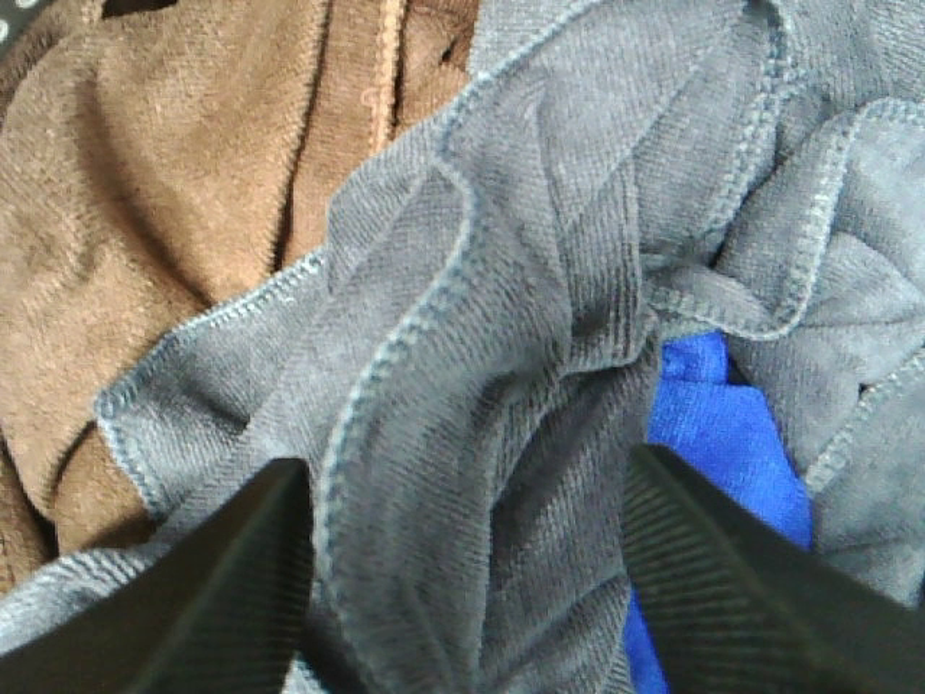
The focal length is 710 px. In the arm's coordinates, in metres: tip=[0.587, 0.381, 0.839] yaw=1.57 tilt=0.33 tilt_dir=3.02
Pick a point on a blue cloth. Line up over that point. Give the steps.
Blue cloth: at (717, 422)
Spot straight below the gripper: (456, 488)
Gap right in the picture ≈ 0.065 m
Gap up in the picture ≈ 0.005 m
Picture right, in the arm's axes = (cos(yaw), sin(yaw)) = (cos(1.57), sin(1.57)) = (0.001, 1.000)
Picture up, in the arm's axes = (-sin(yaw), cos(yaw)) = (-1.000, 0.001)
Move = gap right * picture right + gap up * picture up = 0.065 * (0.001, 1.000) + 0.005 * (-1.000, 0.001) = (-0.005, 0.065) m
Goal = tip + move = (0.587, 0.381) + (-0.005, 0.065) = (0.582, 0.446) m
Length of the move = sqrt((-0.005)^2 + 0.065^2) = 0.065 m
Lined up before moving (within 0.02 m)? 0.065 >= 0.02, so no
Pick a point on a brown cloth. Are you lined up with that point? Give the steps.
Brown cloth: at (168, 133)
Spot straight below the gripper: (456, 488)
Gap right in the picture ≈ -0.063 m
Gap up in the picture ≈ 0.069 m
Picture right, in the arm's axes = (cos(yaw), sin(yaw)) = (cos(1.57), sin(1.57)) = (0.001, 1.000)
Picture up, in the arm's axes = (-sin(yaw), cos(yaw)) = (-1.000, 0.001)
Move = gap right * picture right + gap up * picture up = -0.063 * (0.001, 1.000) + 0.069 * (-1.000, 0.001) = (-0.069, -0.063) m
Goal = tip + move = (0.587, 0.381) + (-0.069, -0.063) = (0.518, 0.318) m
Length of the move = sqrt((-0.069)^2 + (-0.063)^2) = 0.093 m
Lined up (within 0.02 m)? 0.093 >= 0.02, so no
